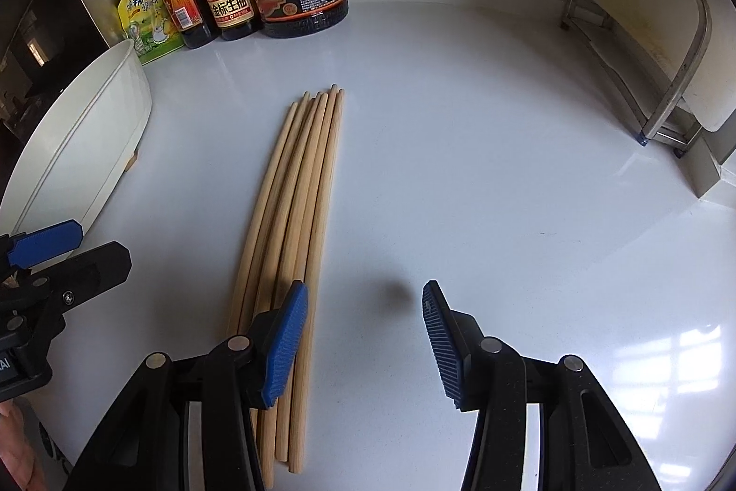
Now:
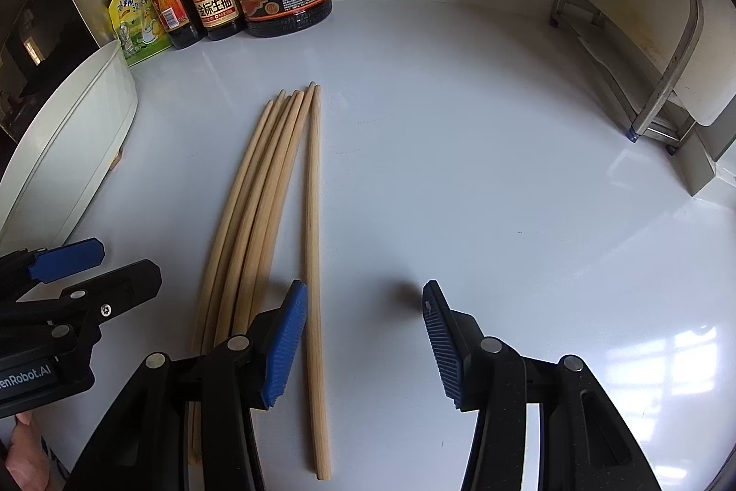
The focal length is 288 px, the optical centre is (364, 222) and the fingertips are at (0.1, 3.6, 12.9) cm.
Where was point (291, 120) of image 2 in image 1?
[317, 123]
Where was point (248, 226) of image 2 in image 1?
[281, 227]
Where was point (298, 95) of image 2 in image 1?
[322, 97]
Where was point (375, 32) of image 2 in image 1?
[393, 35]
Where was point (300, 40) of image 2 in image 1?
[317, 42]
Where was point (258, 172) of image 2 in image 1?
[288, 173]
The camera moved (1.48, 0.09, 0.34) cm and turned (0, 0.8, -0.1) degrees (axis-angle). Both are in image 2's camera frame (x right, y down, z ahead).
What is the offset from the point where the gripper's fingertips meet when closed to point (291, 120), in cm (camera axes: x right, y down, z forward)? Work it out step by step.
Match in image 1: (317, 123)
Lens distortion: too large to triangulate
Estimated depth ≈ 17.3 cm
Right of the camera ≈ -4.7 cm
Down from the camera ≈ -6.6 cm
From the fingertips = (right, down, depth) − fingertips = (-4.7, -6.6, 17.3) − (0.1, 3.6, 12.9) = (-4.8, -10.2, 4.4) cm
Between the fingers? no
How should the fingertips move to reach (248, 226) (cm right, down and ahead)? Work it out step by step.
Match in image 1: (281, 227)
Lens distortion: too large to triangulate
Estimated depth ≈ 14.1 cm
Right of the camera ≈ -6.0 cm
Down from the camera ≈ 0.2 cm
From the fingertips = (right, down, depth) − fingertips = (-6.0, 0.2, 14.1) − (0.1, 3.6, 12.9) = (-6.1, -3.4, 1.2) cm
Between the fingers? no
